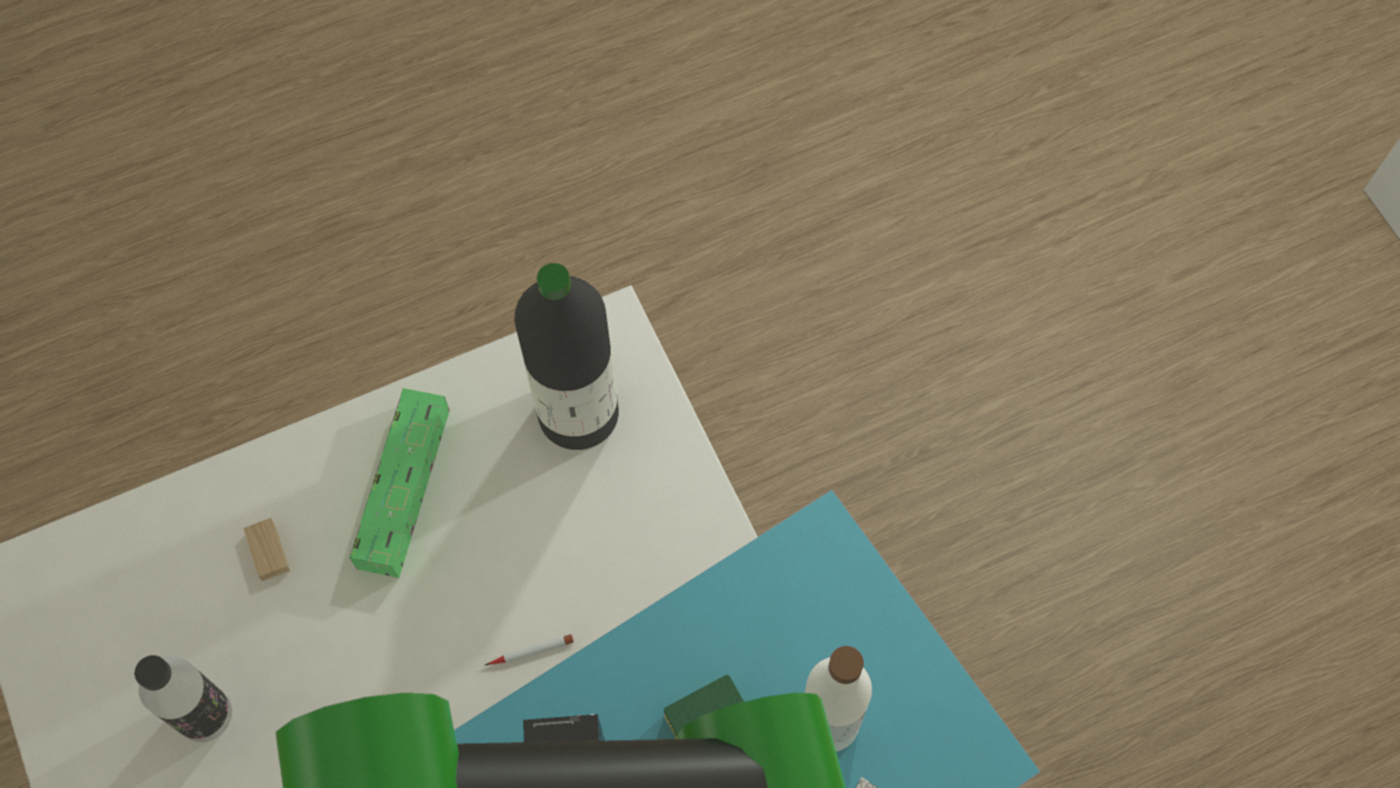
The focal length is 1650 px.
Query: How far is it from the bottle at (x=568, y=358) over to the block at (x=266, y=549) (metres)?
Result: 0.41 metres
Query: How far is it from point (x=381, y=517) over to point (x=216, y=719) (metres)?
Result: 0.25 metres
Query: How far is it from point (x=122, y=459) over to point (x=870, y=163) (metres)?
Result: 1.26 metres
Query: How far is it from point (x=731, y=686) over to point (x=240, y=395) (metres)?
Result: 1.19 metres
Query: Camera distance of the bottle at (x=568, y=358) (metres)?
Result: 1.55 metres
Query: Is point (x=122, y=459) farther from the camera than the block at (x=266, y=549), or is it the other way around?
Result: point (x=122, y=459)
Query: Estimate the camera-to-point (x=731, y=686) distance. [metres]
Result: 1.63 metres
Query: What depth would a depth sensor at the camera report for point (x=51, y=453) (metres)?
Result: 2.48 metres
